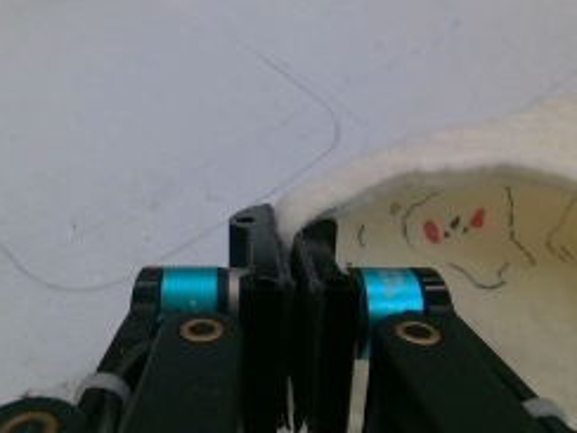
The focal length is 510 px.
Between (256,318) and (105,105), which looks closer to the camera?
(256,318)

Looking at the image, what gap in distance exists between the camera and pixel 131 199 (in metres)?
0.178

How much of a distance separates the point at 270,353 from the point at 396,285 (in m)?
0.023

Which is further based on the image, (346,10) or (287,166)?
(346,10)

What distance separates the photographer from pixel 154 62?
0.233 meters

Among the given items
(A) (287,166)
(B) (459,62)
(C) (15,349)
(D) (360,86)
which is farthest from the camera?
(B) (459,62)

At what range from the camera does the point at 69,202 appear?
17.2 centimetres

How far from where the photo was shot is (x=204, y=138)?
0.206 metres

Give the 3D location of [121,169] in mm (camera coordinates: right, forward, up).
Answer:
(-63, 187, 18)

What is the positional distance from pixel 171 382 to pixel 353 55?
0.237 m

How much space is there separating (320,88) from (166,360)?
0.199 metres

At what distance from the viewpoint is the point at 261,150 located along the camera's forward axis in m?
0.209

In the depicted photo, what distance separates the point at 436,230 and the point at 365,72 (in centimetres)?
11.6

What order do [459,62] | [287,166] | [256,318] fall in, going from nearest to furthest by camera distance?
[256,318] → [287,166] → [459,62]

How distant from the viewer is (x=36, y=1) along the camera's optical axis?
0.822 ft

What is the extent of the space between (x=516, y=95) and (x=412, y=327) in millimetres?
232

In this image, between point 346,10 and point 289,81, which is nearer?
point 289,81

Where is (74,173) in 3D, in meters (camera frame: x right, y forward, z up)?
(-0.079, 0.181, 0.016)

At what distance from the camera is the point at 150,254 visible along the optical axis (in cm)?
16.5

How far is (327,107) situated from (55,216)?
128mm

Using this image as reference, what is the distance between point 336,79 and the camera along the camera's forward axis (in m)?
0.252

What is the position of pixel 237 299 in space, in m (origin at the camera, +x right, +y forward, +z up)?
(-0.009, 0.085, -0.014)

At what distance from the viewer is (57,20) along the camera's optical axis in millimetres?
242
